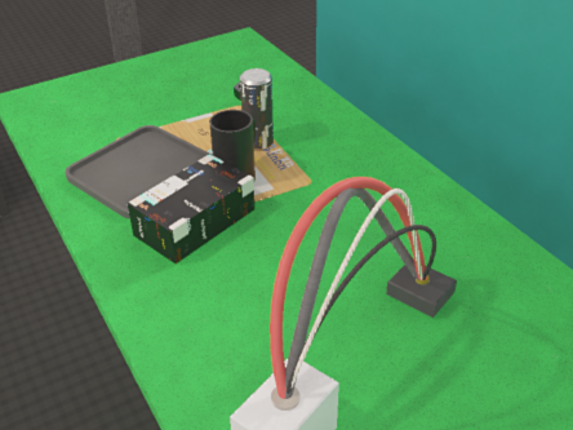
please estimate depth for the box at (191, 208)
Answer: about 102.6 cm
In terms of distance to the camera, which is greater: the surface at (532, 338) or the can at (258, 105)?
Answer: the can at (258, 105)
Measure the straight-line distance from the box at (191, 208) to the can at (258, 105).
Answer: about 25.3 cm
